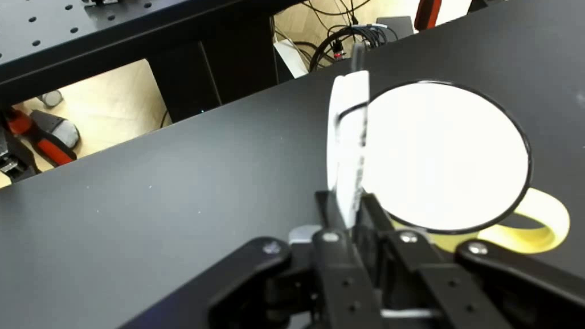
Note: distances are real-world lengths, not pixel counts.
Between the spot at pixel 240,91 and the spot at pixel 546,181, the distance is 34.2 centimetres.
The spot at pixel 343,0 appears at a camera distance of 151.2 centimetres.
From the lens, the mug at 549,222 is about 22.1 centimetres away.
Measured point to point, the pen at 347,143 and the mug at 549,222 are 13.1 centimetres apart.
